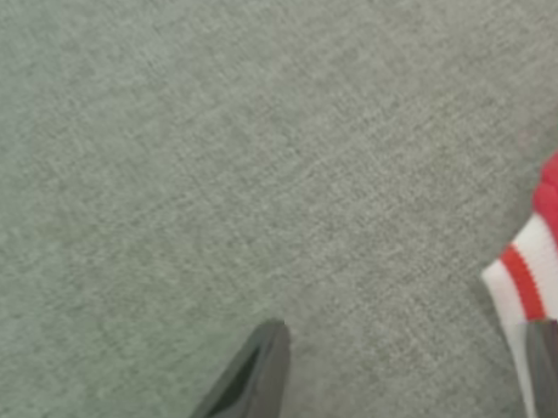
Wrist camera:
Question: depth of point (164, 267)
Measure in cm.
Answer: 11.6 centimetres.

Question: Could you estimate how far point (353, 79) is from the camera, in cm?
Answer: 13.7 centimetres.

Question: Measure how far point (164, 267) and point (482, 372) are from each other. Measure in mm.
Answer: 62 millimetres.

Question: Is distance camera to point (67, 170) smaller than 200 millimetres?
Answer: Yes.

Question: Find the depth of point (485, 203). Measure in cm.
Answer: 11.7 centimetres.

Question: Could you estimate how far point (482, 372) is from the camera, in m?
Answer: 0.100 metres.

